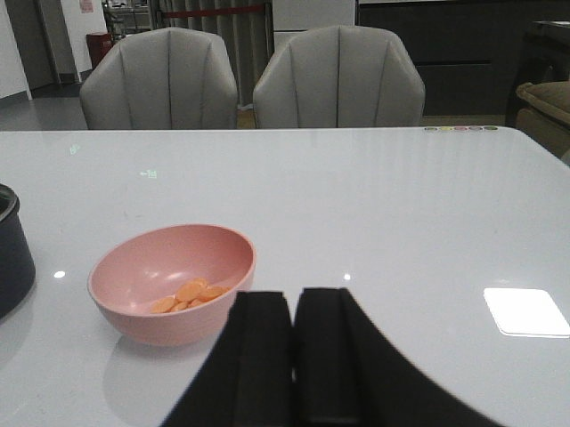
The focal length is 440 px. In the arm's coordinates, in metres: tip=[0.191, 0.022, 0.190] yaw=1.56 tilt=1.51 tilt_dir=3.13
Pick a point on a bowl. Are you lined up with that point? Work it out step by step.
Bowl: at (143, 270)
Spot straight below the gripper: below the picture
Error right in the picture ≈ -0.146 m
Error up in the picture ≈ 0.253 m
Picture right, in the arm's axes = (cos(yaw), sin(yaw)) = (cos(1.56), sin(1.56)) = (0.011, 1.000)
Picture up, in the arm's axes = (-sin(yaw), cos(yaw)) = (-1.000, 0.011)
Move = error right × picture right + error up × picture up = -0.146 × (0.011, 1.000) + 0.253 × (-1.000, 0.011) = (-0.255, -0.143) m
New position = tip + move = (0.191, 0.022) + (-0.255, -0.143) = (-0.064, -0.121) m
Distance to move = √((-0.255)² + (-0.143)²) = 0.292 m
Lined up (within 0.02 m)? 0.292 ≥ 0.02, so no
